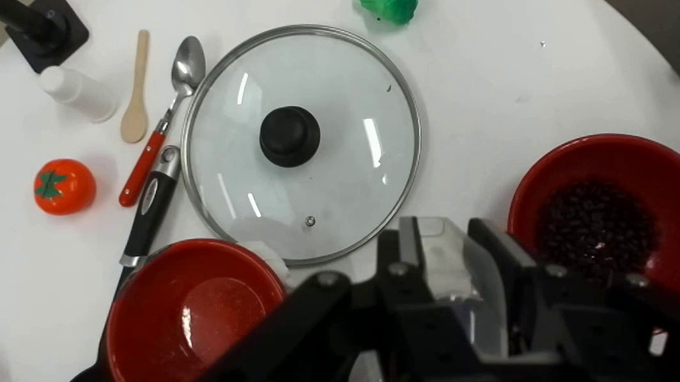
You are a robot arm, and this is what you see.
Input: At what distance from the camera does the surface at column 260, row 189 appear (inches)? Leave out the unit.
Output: 19.2
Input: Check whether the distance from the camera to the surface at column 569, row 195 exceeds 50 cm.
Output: No
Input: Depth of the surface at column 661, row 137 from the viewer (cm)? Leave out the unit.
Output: 42.3
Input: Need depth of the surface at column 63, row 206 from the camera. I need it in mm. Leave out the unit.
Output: 499
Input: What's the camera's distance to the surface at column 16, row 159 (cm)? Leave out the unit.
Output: 55.6
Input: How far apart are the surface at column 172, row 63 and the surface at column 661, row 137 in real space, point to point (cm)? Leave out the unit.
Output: 50.3
